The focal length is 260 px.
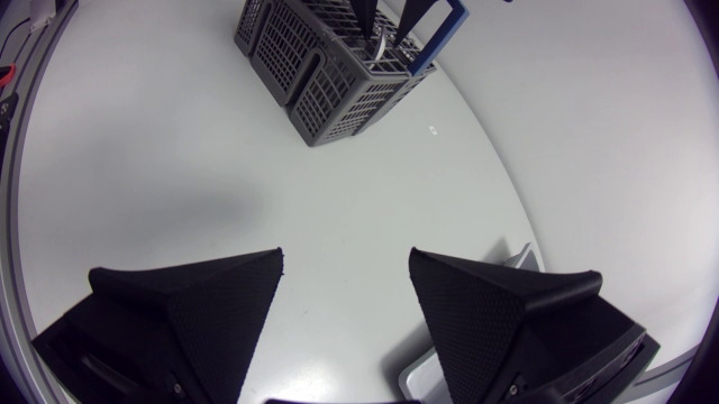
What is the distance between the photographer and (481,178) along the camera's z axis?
1.563ft

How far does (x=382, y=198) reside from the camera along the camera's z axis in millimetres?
309

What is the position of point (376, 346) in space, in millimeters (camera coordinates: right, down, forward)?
(28, 159, 223)

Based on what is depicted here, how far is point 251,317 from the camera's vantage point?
7.8 centimetres

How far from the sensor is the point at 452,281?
7.2 centimetres

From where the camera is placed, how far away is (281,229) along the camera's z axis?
0.747ft

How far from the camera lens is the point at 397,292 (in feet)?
0.863

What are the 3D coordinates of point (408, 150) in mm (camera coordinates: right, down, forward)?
(89, -58, 378)

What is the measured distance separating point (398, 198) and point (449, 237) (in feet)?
0.342

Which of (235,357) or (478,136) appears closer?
(235,357)

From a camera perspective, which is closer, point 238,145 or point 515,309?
point 515,309

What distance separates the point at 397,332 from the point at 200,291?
0.246 m

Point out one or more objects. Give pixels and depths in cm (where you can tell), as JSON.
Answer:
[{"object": "basket", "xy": [326, 77], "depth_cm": 22.2}, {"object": "organizer", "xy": [519, 253]}]

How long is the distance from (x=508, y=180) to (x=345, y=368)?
58.8 cm

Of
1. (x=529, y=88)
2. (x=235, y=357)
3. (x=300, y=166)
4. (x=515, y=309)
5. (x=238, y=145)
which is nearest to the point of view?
(x=515, y=309)

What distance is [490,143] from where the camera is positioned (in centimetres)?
59.5

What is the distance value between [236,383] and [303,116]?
251mm

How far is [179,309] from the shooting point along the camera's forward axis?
4.2 centimetres
